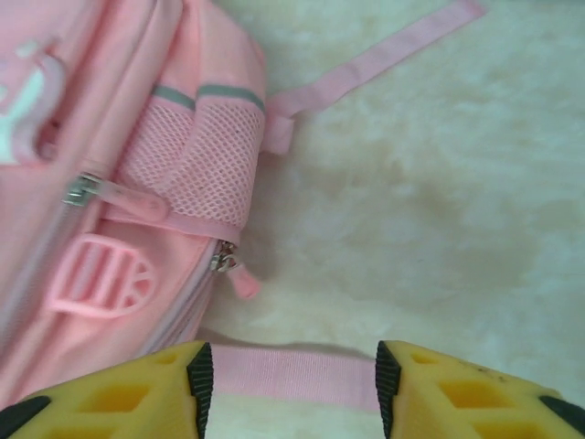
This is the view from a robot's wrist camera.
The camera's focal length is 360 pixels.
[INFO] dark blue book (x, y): Not in this picture
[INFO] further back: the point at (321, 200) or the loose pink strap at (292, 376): The point at (321, 200)
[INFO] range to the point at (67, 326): 15.5 centimetres
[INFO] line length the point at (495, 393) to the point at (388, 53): 30.5 centimetres
